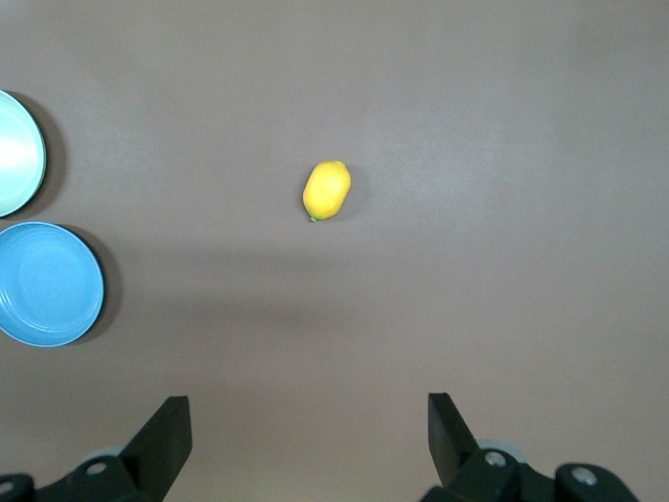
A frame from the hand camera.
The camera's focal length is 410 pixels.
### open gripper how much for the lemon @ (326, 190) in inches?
roughly 2.2 in

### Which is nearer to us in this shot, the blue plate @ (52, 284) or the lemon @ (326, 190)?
Should be the lemon.

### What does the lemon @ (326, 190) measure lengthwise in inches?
About 3.6 in, I think.

